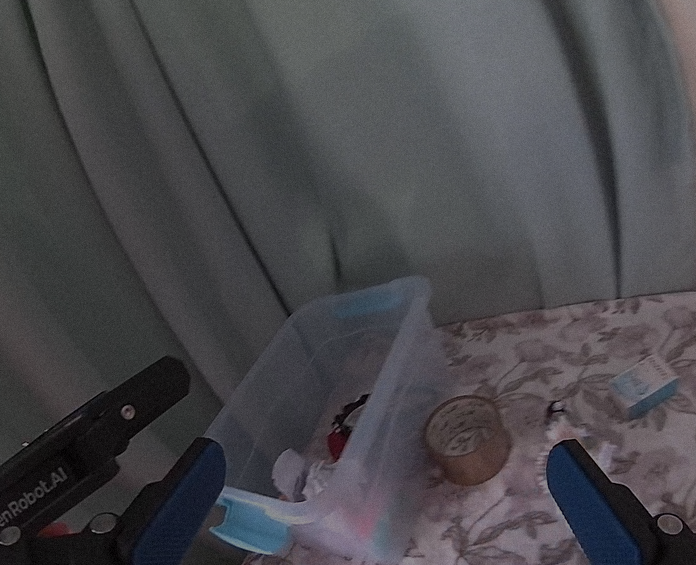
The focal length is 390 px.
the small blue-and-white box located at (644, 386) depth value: 0.300 meters.
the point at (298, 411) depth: 0.504 meters.
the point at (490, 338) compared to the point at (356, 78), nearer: The point at (356, 78).
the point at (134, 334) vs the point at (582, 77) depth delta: 0.156 meters.
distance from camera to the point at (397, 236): 0.498 meters.
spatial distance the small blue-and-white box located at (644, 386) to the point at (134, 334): 0.612 meters.
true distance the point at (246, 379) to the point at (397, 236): 0.260 meters.
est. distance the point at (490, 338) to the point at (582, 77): 0.381 meters.
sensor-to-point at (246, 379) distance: 0.442 meters.
